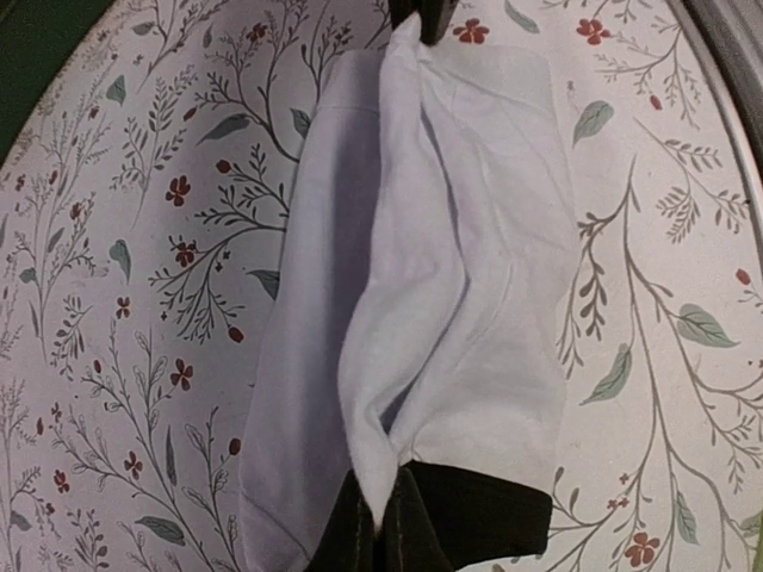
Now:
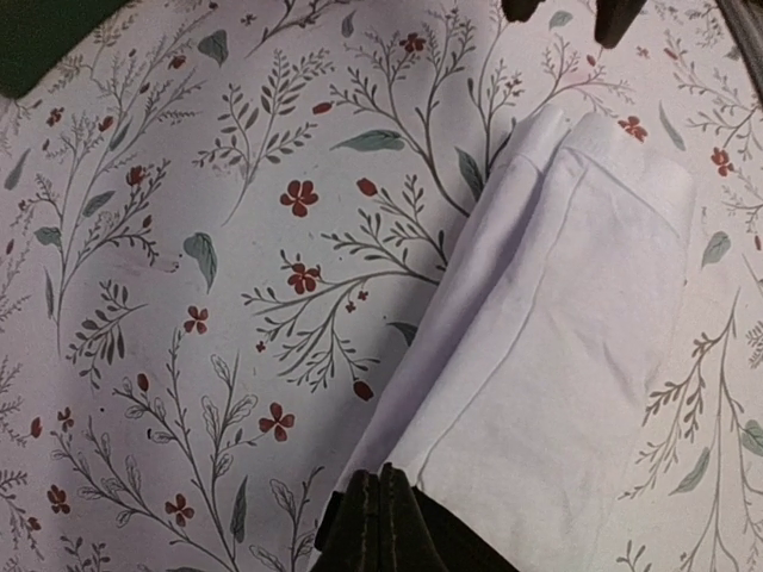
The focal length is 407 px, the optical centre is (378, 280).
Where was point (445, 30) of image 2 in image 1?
[283, 10]
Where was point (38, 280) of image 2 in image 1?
[26, 311]
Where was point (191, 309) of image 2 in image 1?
[119, 300]
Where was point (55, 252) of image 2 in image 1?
[33, 286]
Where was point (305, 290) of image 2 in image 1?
[187, 262]
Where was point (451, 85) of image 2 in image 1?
[287, 56]
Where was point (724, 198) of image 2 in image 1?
[598, 66]
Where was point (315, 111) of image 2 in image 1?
[185, 118]
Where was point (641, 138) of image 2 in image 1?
[482, 37]
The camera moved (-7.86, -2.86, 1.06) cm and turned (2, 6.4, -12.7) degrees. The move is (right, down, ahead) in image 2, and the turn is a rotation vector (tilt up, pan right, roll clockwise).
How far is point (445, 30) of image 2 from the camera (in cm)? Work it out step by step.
In image 1: (283, 10)
Lens distortion: too large to triangulate
Depth ≈ 19.0 cm
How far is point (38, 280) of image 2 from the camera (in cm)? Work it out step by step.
In image 1: (26, 311)
Lens distortion: too large to triangulate
Depth ≈ 16.9 cm
